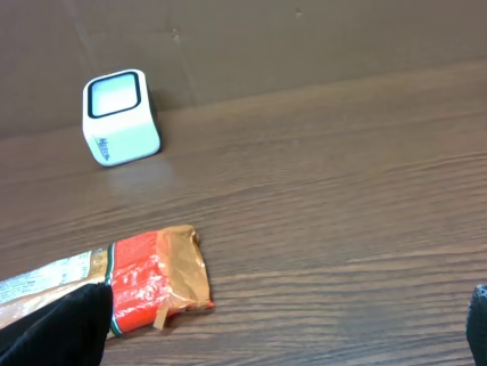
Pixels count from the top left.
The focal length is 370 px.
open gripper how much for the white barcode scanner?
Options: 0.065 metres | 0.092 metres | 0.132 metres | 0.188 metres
0.092 metres
